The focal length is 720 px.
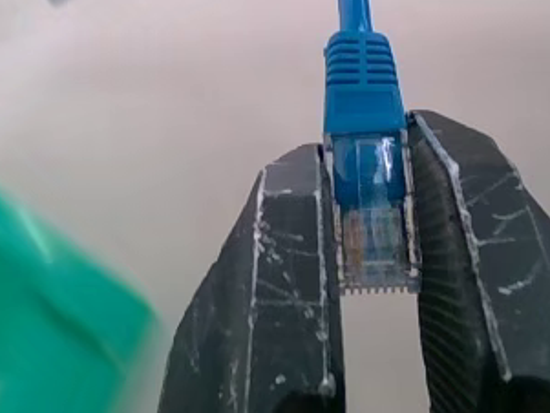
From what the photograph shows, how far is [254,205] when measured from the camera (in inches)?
3.03

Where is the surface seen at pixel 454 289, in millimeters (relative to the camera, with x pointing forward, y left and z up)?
(67, -17, -8)

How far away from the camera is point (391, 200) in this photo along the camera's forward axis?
89mm

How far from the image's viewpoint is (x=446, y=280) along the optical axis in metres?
0.070

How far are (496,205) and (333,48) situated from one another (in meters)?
0.041

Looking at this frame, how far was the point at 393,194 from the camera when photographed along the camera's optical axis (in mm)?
89

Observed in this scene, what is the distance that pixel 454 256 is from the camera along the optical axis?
2.72 inches

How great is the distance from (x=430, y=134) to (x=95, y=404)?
0.098 m

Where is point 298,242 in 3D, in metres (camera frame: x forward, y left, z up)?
(0.070, -0.002, -0.003)

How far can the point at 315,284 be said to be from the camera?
6.6 centimetres

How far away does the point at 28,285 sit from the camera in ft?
0.505

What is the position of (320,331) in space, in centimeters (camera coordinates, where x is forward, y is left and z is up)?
(6.2, -0.4, -1.0)

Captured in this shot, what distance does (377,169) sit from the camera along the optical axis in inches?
3.57

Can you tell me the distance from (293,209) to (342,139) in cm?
2.2

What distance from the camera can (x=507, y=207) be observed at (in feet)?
0.236

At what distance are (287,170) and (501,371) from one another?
36 mm
